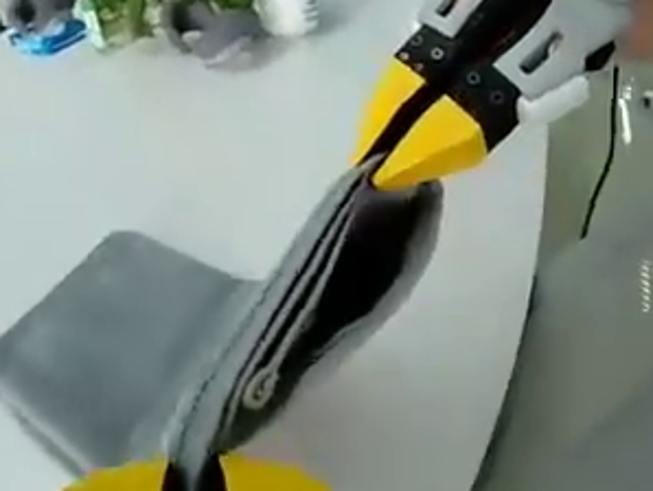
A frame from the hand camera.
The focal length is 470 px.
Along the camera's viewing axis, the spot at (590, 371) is 0.29 meters out.
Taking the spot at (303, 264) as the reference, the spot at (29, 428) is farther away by 0.12 meters.
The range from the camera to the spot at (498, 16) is 0.18 meters.
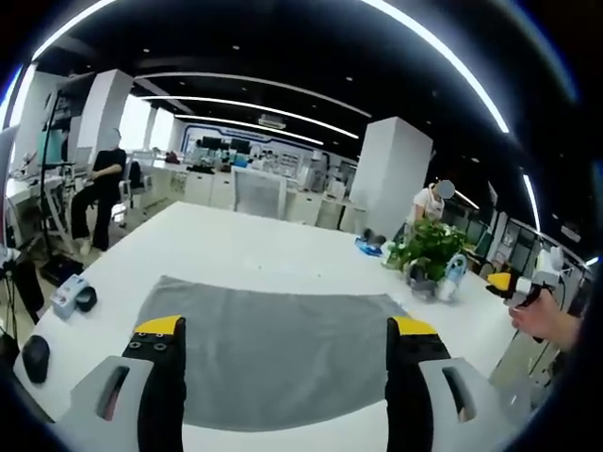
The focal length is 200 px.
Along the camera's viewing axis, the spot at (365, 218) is 3.40 meters out.
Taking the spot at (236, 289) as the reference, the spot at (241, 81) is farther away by 2.87 meters.
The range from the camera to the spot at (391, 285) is 0.70 meters.
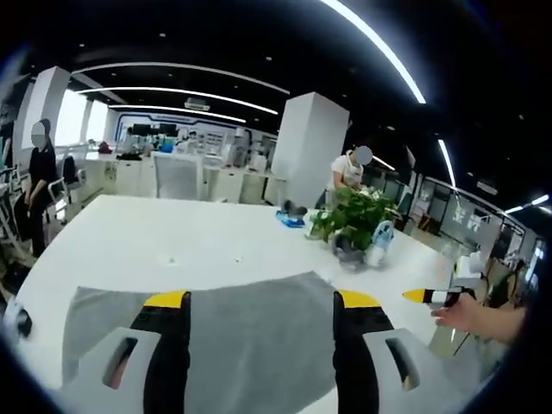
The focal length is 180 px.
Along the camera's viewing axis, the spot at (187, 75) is 3.13 meters out.
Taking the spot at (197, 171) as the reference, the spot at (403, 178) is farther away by 0.56 meters.
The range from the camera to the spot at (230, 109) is 5.62 meters.
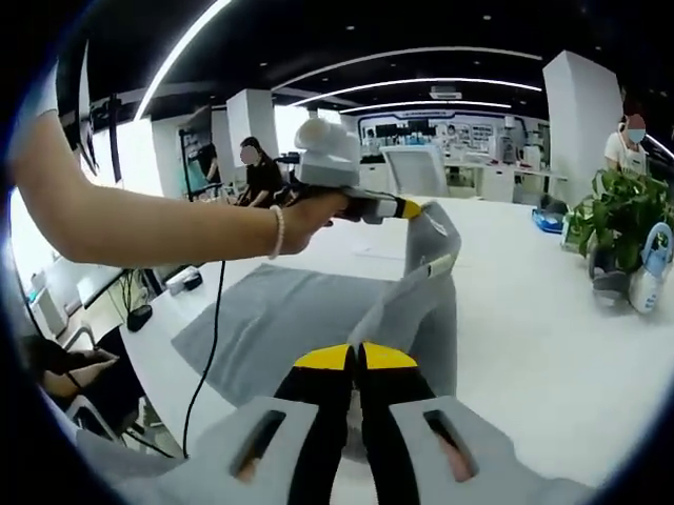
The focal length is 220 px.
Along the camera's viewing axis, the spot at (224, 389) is 0.24 meters out.
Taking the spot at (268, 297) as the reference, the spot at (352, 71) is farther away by 3.17 meters.
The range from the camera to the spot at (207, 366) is 0.27 meters.
